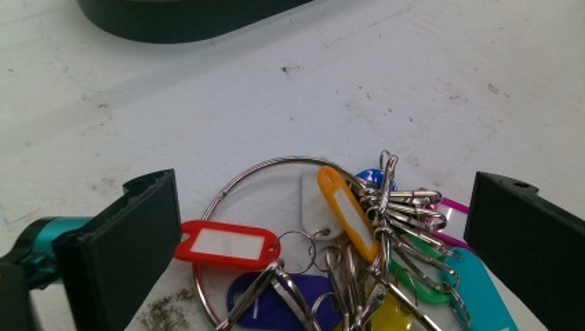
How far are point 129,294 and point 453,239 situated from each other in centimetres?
13.6

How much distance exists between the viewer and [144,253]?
2.80 inches

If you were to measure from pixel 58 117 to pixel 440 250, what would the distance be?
213 millimetres

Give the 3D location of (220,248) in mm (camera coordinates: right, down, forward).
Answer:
(-29, 35, 122)

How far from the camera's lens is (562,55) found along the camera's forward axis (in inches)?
9.33

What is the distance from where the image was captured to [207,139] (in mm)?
168

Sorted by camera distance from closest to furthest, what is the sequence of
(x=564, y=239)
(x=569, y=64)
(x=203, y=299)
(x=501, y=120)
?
(x=564, y=239) → (x=203, y=299) → (x=501, y=120) → (x=569, y=64)

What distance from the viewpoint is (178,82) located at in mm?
191

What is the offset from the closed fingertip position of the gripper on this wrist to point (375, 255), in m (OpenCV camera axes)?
(0.025, 0.032, 0.013)

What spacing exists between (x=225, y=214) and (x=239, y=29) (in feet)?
0.48

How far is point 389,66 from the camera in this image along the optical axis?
0.21 metres

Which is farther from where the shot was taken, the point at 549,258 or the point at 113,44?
the point at 113,44

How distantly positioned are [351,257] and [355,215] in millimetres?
18

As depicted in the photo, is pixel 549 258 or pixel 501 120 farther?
pixel 501 120

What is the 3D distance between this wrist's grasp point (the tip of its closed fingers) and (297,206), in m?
0.04

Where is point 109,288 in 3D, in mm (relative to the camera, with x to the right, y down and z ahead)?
(-35, 24, 58)

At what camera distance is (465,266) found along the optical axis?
0.13m

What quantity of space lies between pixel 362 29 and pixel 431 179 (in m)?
0.14

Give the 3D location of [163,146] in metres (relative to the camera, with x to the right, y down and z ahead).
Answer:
(-0.070, -0.010, 0.164)

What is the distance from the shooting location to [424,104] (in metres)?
0.20

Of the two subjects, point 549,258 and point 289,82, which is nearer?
point 549,258

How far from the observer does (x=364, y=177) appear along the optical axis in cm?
15.8

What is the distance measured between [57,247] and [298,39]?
8.18 inches

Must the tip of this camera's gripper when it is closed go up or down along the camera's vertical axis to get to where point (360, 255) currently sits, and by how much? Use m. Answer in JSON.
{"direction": "down", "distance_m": 0.033}

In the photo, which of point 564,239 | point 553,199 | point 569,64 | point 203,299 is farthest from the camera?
point 569,64

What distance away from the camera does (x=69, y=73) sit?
18.8 cm

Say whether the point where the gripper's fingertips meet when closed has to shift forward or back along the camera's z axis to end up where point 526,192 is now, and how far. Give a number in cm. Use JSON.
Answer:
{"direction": "back", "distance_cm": 3.5}
